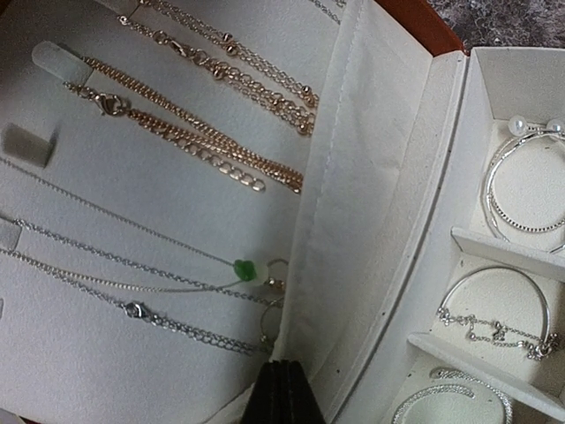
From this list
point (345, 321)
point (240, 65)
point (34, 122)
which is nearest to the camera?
point (34, 122)

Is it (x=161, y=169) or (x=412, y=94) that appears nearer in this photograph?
(x=161, y=169)

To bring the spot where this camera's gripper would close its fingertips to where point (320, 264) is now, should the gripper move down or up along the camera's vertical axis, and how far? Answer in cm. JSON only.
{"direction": "up", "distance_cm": 3.6}

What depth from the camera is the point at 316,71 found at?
103mm

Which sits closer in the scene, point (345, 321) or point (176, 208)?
point (176, 208)

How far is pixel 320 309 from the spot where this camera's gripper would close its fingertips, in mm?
29

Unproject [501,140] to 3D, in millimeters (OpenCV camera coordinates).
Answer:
(129, -41, 136)

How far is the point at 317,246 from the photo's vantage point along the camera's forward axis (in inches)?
4.21

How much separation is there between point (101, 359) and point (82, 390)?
16mm

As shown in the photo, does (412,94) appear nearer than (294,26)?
No

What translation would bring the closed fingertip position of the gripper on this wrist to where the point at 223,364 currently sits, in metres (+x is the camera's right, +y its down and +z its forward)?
(-0.021, 0.000, 0.005)

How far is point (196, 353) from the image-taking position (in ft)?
0.31

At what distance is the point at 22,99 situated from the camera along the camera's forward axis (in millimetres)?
62

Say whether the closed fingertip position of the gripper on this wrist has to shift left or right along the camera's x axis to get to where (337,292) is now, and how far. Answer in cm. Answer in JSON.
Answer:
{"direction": "right", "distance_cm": 2.1}

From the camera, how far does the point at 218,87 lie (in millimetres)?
89

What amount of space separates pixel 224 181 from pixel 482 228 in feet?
0.43

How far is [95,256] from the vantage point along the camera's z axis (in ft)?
0.26

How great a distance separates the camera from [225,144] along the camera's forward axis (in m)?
0.09

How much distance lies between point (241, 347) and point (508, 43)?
253 millimetres

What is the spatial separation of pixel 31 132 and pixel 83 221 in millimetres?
31

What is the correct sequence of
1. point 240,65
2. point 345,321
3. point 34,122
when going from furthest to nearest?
point 345,321
point 240,65
point 34,122

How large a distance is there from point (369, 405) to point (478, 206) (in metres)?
0.11

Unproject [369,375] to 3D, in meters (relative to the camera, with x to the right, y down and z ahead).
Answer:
(0.036, 0.063, 0.101)

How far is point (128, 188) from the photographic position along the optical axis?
0.265 ft

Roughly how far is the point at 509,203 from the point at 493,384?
92 mm

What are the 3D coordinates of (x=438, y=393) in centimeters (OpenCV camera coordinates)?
(8.1, 8.9, 11.7)

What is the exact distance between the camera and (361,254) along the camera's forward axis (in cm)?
11.3
